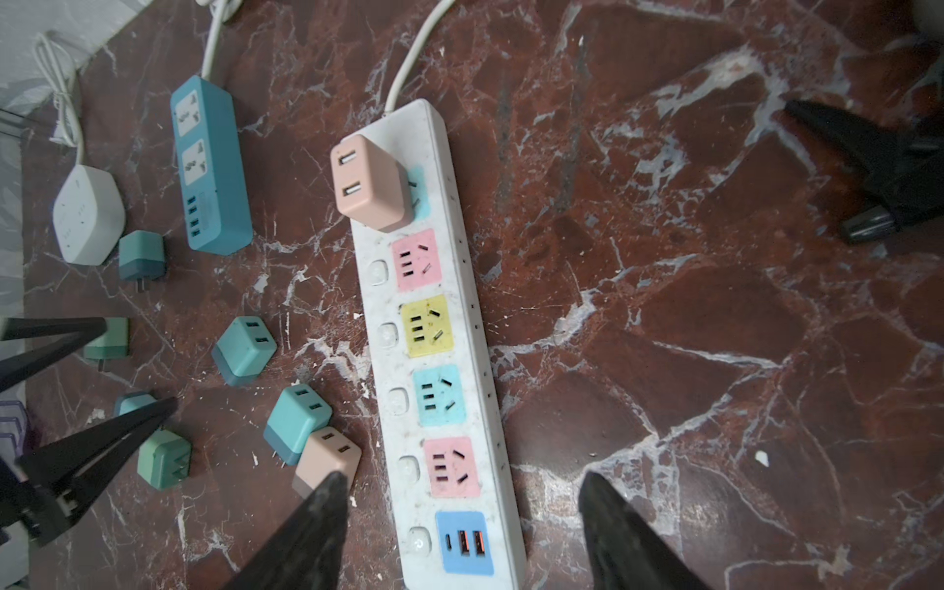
Sweeping your gaze from the left side of the picture, which of the blue strip near [225, 204] or the long white strip near [375, 301] would you notice earlier?

The blue strip.

If a tool must reach the blue strip near [225, 204] from the side not facing the long white strip near [375, 301], is that right or left, from the camera's view?

Left.

Counting pixel rows from the top of the image, which of the long white strip near [375, 301] or the blue strip near [225, 204] has the lower row index?

The blue strip.

